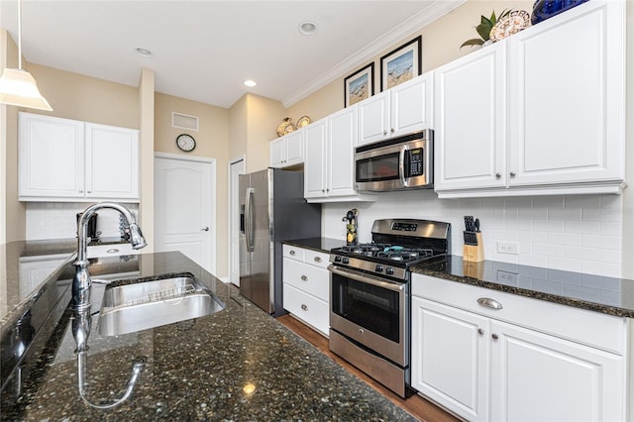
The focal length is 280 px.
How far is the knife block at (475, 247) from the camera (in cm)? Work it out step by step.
Opposite edges: (473, 232), (473, 262)
Real size ≈ 21.5 cm
Size in the image = 262 - 232 = 30 px
Distance = focal length · real size / size in the image = 280 · 21.5 / 30 = 200.7 cm
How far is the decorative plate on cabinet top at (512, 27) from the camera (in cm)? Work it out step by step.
Opposite edges: (489, 34), (530, 15)
Real size ≈ 28.3 cm
Size in the image = √((530 - 489)² + (34 - 15)²) = 45 px
Distance = focal length · real size / size in the image = 280 · 28.3 / 45 = 176.1 cm
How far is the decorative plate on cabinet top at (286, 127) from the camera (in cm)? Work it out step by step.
Opposite edges: (276, 132), (294, 123)
Real size ≈ 28.9 cm
Size in the image = √((294 - 276)² + (132 - 123)²) = 20 px
Distance = focal length · real size / size in the image = 280 · 28.9 / 20 = 404.6 cm
